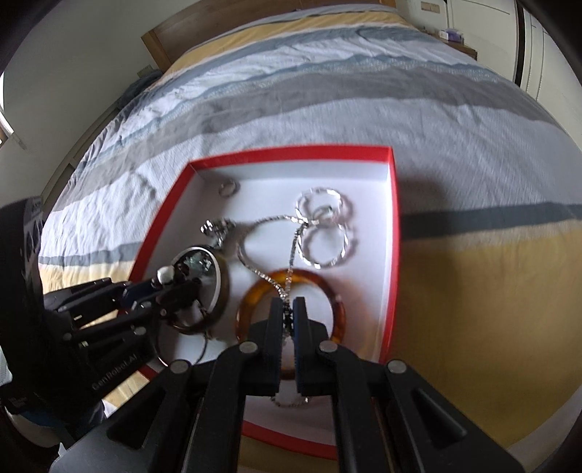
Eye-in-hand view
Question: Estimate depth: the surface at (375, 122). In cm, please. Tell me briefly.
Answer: Close to 20.9 cm.

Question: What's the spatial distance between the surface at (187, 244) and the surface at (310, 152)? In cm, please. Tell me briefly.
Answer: Approximately 14.2 cm.

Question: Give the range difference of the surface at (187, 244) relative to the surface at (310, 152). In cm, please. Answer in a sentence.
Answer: I'd say 3.1 cm.

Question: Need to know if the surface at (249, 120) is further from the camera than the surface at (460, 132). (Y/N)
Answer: Y

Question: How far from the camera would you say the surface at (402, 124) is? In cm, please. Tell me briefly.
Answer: 19.7 cm, roughly.

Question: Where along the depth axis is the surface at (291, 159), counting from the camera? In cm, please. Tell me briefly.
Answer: Maybe 18.4 cm.

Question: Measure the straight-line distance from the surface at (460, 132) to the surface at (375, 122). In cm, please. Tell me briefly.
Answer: Around 10.5 cm.

